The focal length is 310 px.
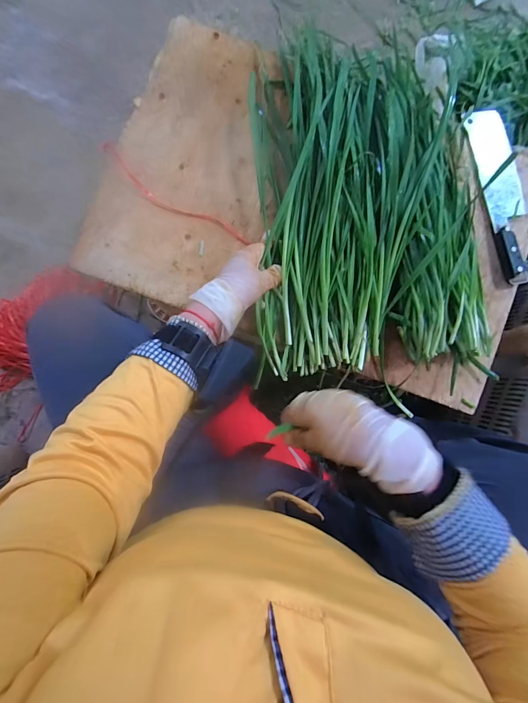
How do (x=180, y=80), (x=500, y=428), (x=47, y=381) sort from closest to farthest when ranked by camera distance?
(x=47, y=381)
(x=180, y=80)
(x=500, y=428)

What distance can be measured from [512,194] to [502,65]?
40.0cm

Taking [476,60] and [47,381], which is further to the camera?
[476,60]

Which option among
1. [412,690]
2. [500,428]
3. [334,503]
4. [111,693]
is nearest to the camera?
[111,693]

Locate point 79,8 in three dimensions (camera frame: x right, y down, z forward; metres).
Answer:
(-0.485, -0.905, 0.826)

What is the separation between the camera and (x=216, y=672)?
0.134m

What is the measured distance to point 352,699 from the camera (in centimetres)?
14.7

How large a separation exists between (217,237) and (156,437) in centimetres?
29.1

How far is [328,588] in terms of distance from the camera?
185 mm

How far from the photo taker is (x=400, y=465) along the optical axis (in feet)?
0.867

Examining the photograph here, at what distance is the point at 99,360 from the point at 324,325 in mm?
302

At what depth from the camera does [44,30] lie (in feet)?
2.712

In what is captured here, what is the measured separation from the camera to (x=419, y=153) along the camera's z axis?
1.388 ft

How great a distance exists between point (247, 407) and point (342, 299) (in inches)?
9.48

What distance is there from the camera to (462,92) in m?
0.629

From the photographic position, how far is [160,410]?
0.938 feet

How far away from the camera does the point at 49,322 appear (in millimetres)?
378

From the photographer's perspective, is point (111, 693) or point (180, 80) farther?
point (180, 80)

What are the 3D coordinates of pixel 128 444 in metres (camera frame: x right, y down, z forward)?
(-0.114, 0.078, 0.264)

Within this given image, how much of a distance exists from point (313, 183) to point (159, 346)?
302mm

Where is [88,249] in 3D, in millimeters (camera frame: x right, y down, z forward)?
(-244, -141, 435)

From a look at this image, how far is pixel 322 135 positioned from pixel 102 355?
16.37 inches

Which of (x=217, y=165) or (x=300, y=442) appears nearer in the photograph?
(x=300, y=442)
